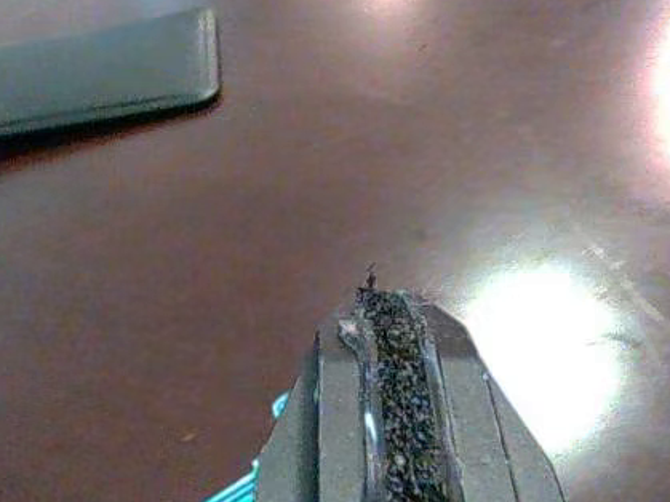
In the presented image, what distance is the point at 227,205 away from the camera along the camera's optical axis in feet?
0.594

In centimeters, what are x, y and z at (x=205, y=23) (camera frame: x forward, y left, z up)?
(24.7, 5.0, 8.8)

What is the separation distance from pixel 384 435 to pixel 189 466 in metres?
0.070

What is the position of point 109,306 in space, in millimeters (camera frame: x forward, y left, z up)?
(163, 58, -14)

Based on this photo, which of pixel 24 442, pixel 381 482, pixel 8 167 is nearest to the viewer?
pixel 381 482

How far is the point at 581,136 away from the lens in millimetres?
175

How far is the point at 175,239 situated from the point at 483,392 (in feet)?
0.380

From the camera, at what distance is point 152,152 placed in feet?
0.669

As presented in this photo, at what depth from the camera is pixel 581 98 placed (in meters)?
0.185

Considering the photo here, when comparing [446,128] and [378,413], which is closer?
[378,413]

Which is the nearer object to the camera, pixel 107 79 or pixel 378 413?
pixel 378 413

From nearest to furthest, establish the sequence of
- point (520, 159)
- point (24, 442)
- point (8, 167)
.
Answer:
1. point (24, 442)
2. point (520, 159)
3. point (8, 167)

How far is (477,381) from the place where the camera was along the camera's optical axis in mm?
82

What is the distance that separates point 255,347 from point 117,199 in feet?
0.248

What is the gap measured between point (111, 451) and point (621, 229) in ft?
0.409

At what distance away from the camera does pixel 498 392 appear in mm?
81

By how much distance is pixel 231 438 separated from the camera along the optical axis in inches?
5.22

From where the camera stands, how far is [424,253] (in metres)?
0.158

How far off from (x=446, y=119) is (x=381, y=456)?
0.136 meters

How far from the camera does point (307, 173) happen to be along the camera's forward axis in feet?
0.605

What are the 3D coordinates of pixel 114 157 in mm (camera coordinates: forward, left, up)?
(206, 72, 30)

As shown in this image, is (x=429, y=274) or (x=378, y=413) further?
(x=429, y=274)

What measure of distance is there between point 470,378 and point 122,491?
0.083m
